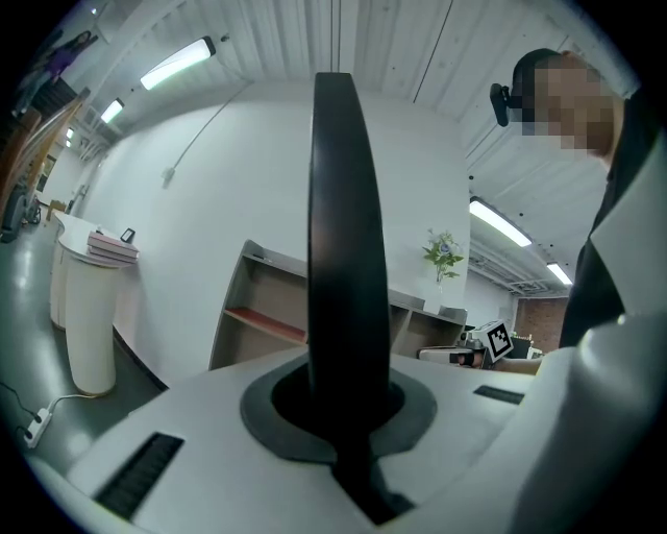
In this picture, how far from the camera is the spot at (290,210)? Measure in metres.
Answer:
~0.695m
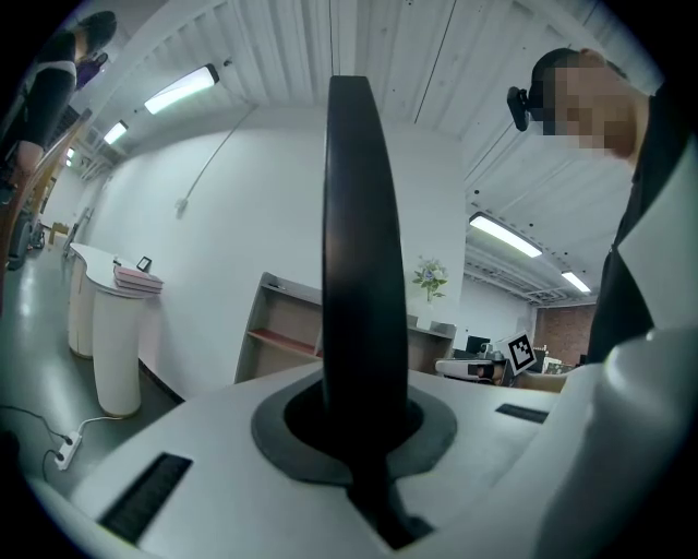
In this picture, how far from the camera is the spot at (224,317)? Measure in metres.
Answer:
~0.767m
